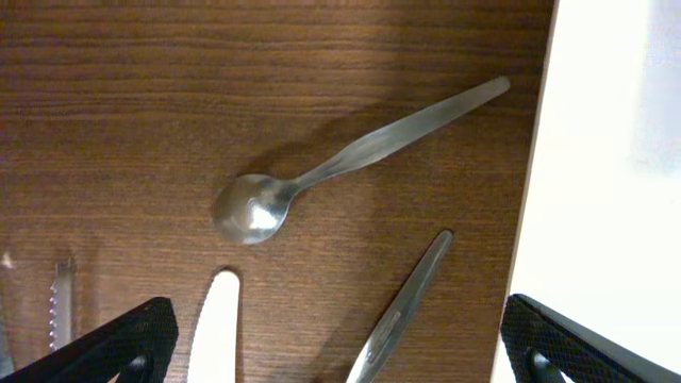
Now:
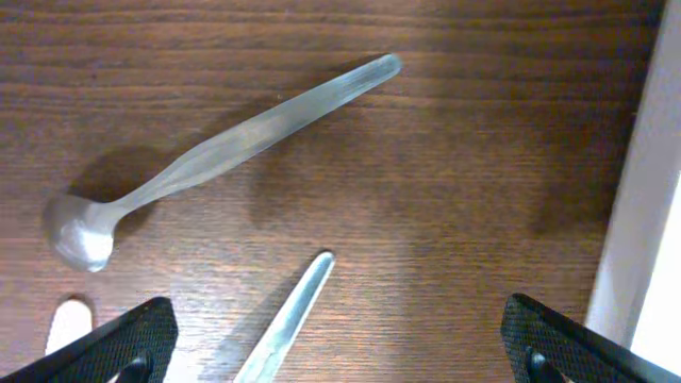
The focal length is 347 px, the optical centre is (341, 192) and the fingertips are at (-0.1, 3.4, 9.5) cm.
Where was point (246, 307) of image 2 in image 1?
[374, 279]
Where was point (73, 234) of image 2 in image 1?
[247, 209]
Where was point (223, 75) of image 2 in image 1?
[373, 88]
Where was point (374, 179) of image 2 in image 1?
[486, 171]
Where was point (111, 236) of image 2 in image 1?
[285, 210]
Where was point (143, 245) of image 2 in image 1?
[292, 223]
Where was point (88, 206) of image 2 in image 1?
[270, 183]
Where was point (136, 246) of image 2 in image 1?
[287, 224]
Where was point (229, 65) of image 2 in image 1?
[378, 81]
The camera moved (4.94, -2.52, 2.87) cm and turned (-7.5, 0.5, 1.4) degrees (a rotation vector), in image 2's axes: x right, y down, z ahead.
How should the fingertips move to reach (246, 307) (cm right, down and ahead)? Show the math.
Same point in image 1: (374, 279)
Lens distortion: small
Corrected for the turn = (374, 279) rotated by (7.5, -0.5, -1.4) degrees = (372, 231)
Parallax in x = 372 - 246 = 126 px
Pixels from centre = 372 - 341 = 31 px
Depth = (focal length · move right - pixels from centre · move ahead) / parallax = (347 · 4.94 - 31 · 2.87) / 126 = (1714.18 - 88.97) / 126 = 1625.21 / 126 = 12.9 cm
Right of the camera = (x - centre x) · depth / focal length = (246 - 341) · 12.9 / 347 = -3.5 cm
Down from the camera = (y - centre y) · depth / focal length = (307 - 192) · 12.9 / 347 = 4.3 cm
From the fingertips = (right, down, depth) - fingertips = (-3.5, 4.3, 12.9) - (-0.1, 3.4, 9.5) = (-3.4, 0.9, 3.4) cm
Between the fingers? no
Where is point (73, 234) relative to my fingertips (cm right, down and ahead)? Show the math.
Same point in image 1: (247, 209)
Lens distortion: small
Corrected for the turn = (247, 209) rotated by (7.5, -0.5, -1.4) degrees = (243, 166)
Parallax in x = 243 - 73 = 170 px
Pixels from centre = 243 - 341 = -98 px
Depth = (focal length · move right - pixels from centre · move ahead) / parallax = (347 · 4.94 - (-98) · 2.87) / 170 = (1714.18 - (-281.26)) / 170 = 1995.44 / 170 = 11.7 cm
Right of the camera ≈ -9.2 cm
Down from the camera ≈ 1.4 cm
From the fingertips = (right, down, depth) - fingertips = (-9.2, 1.4, 11.7) - (-0.1, 3.4, 9.5) = (-9.1, -2.0, 2.2) cm
Between the fingers? no
